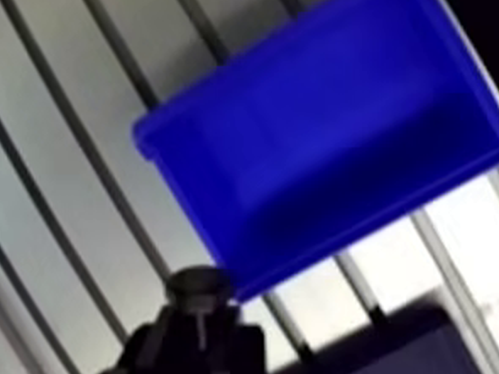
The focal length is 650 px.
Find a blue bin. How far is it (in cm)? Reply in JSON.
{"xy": [342, 124], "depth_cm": 35.3}
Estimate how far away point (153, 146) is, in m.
0.328
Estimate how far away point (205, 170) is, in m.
0.355
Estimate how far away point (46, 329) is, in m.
0.415
